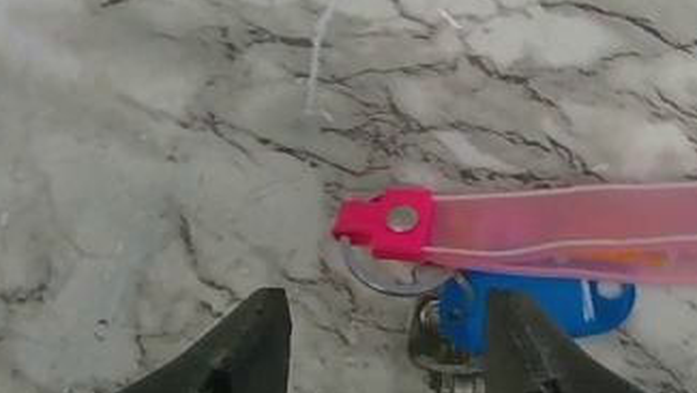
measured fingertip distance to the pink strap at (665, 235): 7.3 cm
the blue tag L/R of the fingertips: right
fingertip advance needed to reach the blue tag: 3.1 cm
